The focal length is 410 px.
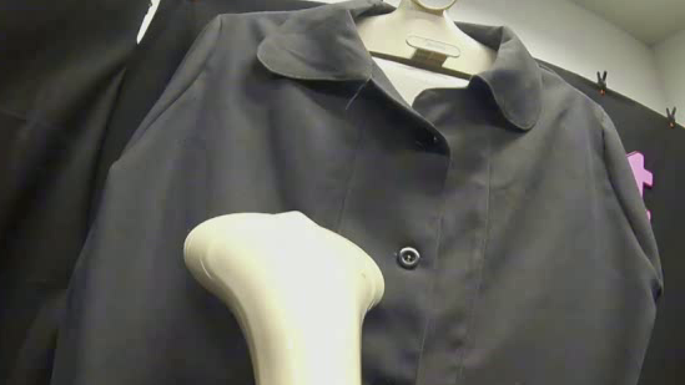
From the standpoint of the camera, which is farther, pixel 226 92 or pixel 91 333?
pixel 226 92

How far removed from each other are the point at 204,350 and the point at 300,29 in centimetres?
31.4

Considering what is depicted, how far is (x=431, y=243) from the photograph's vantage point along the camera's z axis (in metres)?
0.28

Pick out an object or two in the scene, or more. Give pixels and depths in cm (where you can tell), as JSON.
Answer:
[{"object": "white garment steamer", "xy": [300, 351], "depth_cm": 11.6}, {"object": "pale hanger", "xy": [427, 34]}, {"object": "dark buttoned shirt", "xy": [494, 288], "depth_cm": 27.2}]

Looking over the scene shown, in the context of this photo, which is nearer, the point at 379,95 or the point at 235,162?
the point at 235,162

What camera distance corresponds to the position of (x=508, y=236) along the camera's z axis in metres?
0.29

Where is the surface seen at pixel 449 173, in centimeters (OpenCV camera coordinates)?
(8.1, -1.8, 30.2)

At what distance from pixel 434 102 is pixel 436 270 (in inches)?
6.15

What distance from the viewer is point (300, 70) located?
31.6 cm

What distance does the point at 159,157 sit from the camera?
0.26m

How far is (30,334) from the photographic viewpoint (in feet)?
2.15

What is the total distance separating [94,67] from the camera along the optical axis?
0.93 m

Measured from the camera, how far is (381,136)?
0.30m

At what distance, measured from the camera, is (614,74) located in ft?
6.84

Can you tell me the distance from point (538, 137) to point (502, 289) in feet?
0.53

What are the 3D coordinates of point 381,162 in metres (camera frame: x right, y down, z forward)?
(0.028, -0.025, 0.295)
